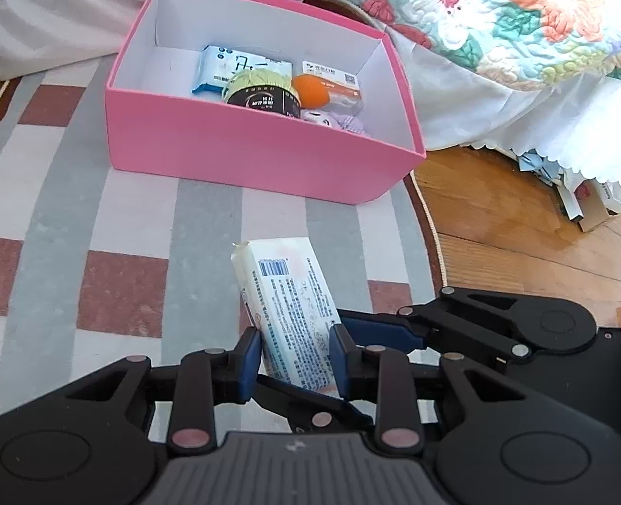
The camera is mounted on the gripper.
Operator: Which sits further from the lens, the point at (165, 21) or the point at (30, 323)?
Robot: the point at (165, 21)
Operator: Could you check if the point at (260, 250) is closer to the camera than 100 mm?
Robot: no
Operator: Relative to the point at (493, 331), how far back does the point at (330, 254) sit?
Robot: 214 mm
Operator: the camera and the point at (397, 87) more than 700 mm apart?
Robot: no
